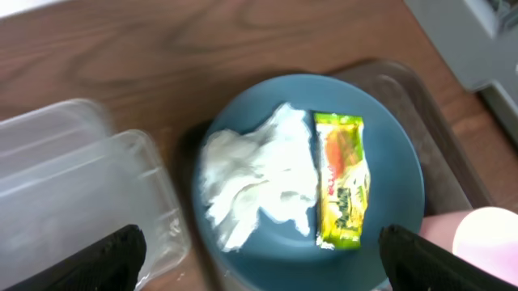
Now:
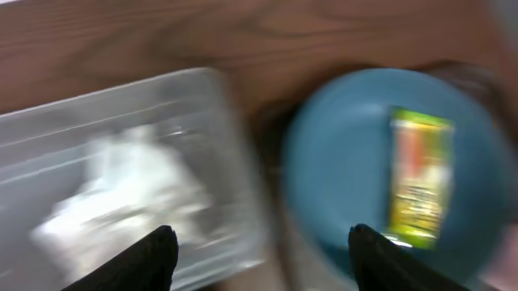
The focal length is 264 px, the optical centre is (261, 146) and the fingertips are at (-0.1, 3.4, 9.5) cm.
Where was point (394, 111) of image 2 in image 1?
[312, 115]
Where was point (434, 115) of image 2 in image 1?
[347, 114]
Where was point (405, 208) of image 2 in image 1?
[332, 212]
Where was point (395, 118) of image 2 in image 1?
[314, 123]
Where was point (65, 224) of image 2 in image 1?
out of view
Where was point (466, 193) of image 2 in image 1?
[382, 188]
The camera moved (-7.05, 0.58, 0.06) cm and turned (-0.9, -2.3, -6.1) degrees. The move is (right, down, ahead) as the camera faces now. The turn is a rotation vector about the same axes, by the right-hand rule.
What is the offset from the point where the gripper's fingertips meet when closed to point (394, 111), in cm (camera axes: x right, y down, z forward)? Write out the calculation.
In image 1: (312, 115)
Lens distortion: small
Without the rotation = (312, 115) rotated by (0.9, 2.3, 6.1) degrees = (326, 117)
Disparity in x = 326 - 394 = -68 px
Pixels from centre = 326 - 261 = 65 px
Depth = (focal length × move right - pixels from centre × move ahead) / disparity = (264 × (-7.05) - 65 × 0.06) / (-68) = (-1861.2 - 3.9) / (-68) = -1865.1 / (-68) = 27.4 cm
Right of the camera = (x - centre x) × depth / focal length = (394 - 261) × 27.4 / 264 = 13.8 cm
Down from the camera = (y - centre y) × depth / focal length = (111 - 146) × 27.4 / 264 = -3.6 cm
From the fingertips = (right, down, depth) - fingertips = (13.8, -3.6, 27.4) - (-0.1, 3.4, 9.5) = (13.9, -7.0, 17.9) cm
Would the fingertips close on that exact spot? no
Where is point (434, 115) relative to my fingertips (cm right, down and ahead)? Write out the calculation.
In image 1: (347, 114)
Lens distortion: small
Without the rotation = (347, 114) rotated by (0.9, 2.3, 6.1) degrees = (362, 119)
Disparity in x = 362 - 434 = -72 px
Pixels from centre = 362 - 261 = 101 px
Depth = (focal length × move right - pixels from centre × move ahead) / disparity = (264 × (-7.05) - 101 × 0.06) / (-72) = (-1861.2 - 6.06) / (-72) = -1867.26 / (-72) = 25.9 cm
Right of the camera ≈ 17.1 cm
Down from the camera ≈ -3.1 cm
From the fingertips = (right, down, depth) - fingertips = (17.1, -3.1, 25.9) - (-0.1, 3.4, 9.5) = (17.2, -6.5, 16.4) cm
Would the fingertips close on that exact spot? no
